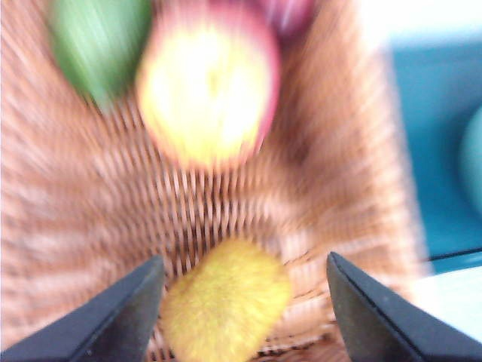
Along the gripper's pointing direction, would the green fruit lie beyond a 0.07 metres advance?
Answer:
yep
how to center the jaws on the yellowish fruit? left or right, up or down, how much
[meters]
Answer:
I'd say 0.010 metres to the left and 0.039 metres down.
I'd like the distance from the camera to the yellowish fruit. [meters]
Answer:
The camera is 0.161 metres from the yellowish fruit.
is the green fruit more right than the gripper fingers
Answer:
nope
